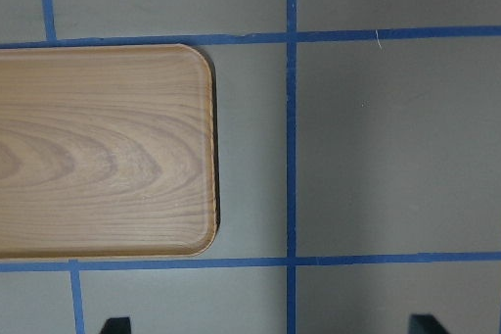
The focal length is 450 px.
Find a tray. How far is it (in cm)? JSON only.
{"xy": [60, 152], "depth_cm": 48.0}
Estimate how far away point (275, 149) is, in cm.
47.9
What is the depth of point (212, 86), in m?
0.461
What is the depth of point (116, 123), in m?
0.474
